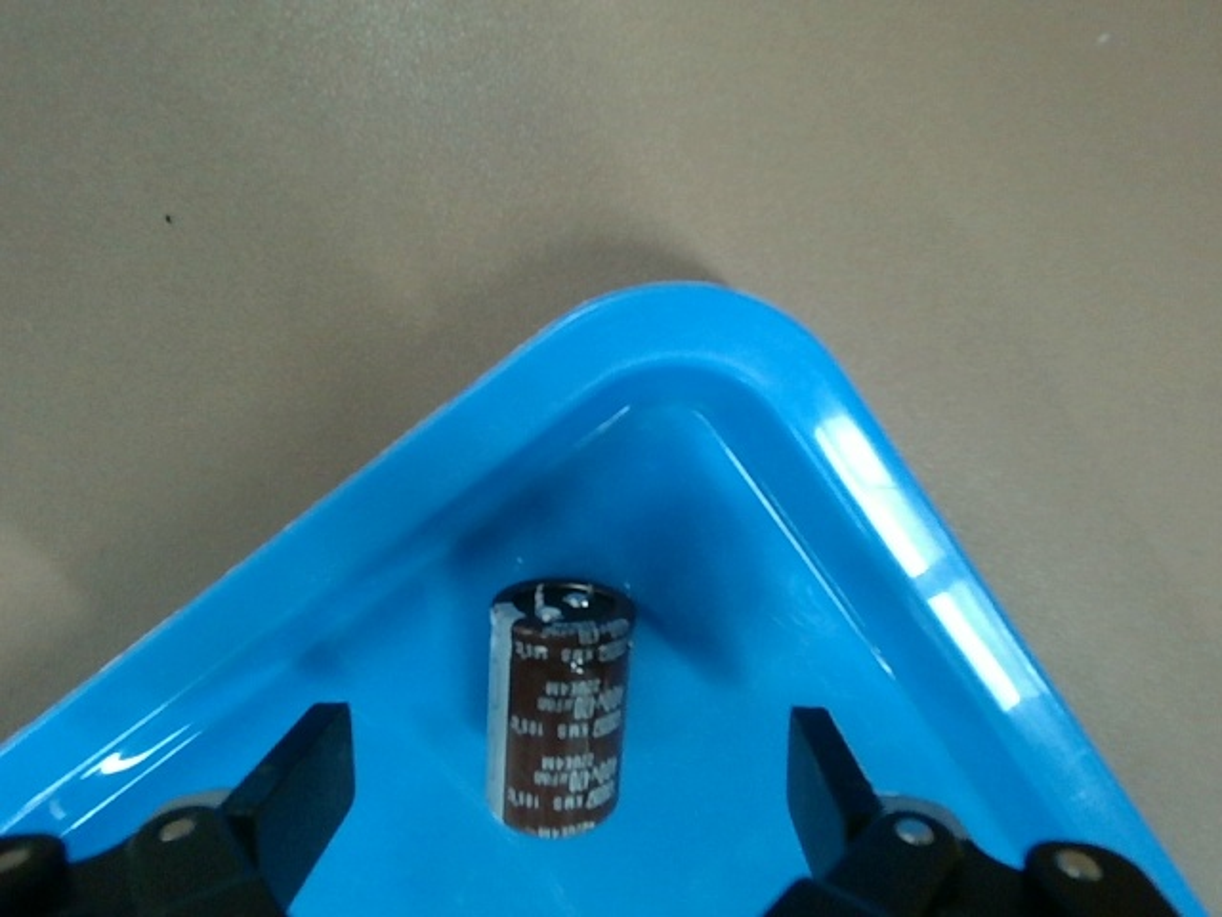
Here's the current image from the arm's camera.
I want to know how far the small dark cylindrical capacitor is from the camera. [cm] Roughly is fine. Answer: The small dark cylindrical capacitor is at a depth of 14 cm.
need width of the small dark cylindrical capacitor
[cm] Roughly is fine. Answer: Edge to edge, the small dark cylindrical capacitor spans 3 cm.
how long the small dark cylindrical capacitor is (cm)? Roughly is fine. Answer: Judging from the image, the small dark cylindrical capacitor is about 5 cm long.
